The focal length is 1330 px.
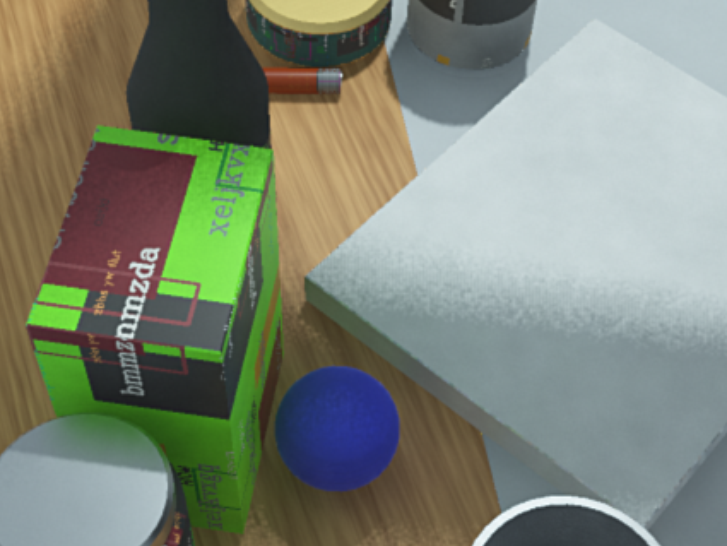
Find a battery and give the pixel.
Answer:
[303,81]

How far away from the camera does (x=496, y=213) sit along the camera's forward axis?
68.3 centimetres

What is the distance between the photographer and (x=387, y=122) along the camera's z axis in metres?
0.746

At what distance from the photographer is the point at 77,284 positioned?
48.9 centimetres

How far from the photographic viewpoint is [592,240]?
2.212 ft

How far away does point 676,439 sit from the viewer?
23.97 inches

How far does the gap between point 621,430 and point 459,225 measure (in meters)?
0.138

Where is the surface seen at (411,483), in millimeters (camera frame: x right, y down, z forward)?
(22, 98, 617)

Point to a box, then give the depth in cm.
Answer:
[170,307], 48.5 cm

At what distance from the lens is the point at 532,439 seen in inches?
23.90

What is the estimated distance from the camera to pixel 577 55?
75.0 cm

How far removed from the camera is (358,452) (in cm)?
57.5

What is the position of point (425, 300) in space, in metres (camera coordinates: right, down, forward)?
(0.030, 0.013, 0.650)
